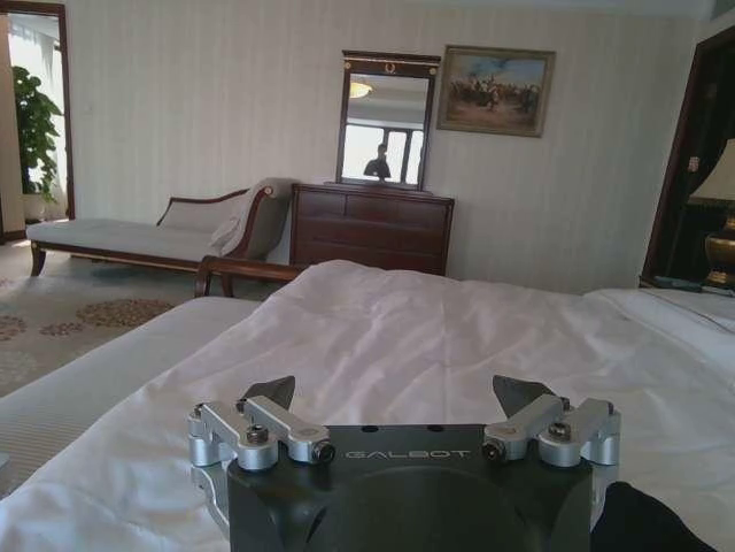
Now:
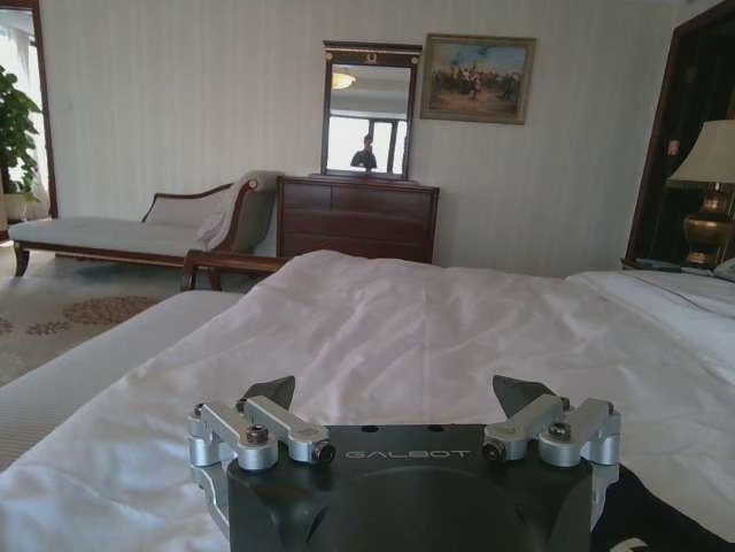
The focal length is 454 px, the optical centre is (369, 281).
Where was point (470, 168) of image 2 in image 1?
[485, 180]
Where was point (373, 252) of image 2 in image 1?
[388, 262]
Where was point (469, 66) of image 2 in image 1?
[487, 78]
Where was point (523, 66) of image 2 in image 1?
[541, 79]
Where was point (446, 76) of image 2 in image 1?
[463, 87]
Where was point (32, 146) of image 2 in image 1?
[52, 148]
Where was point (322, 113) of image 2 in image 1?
[338, 121]
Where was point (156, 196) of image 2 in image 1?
[172, 200]
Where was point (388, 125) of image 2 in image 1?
[403, 135]
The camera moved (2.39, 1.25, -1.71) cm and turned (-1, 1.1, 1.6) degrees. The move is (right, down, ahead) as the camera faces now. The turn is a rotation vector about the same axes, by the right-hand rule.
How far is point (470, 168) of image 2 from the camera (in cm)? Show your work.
In image 1: (485, 180)
Lens distortion: small
With the camera's turn undone = (485, 180) rotated by (1, -1.1, -1.6) degrees = (473, 169)
Disparity in x = 473 - 470 = 3 px, too small to triangulate
Depth by eye ~ 351.3 cm
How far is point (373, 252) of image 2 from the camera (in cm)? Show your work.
In image 1: (388, 262)
Lens distortion: small
With the camera's turn undone = (388, 262) rotated by (1, -1.1, -1.6) degrees = (379, 254)
Disparity in x = 379 - 373 = 6 px, too small to triangulate
Depth by eye ~ 325.4 cm
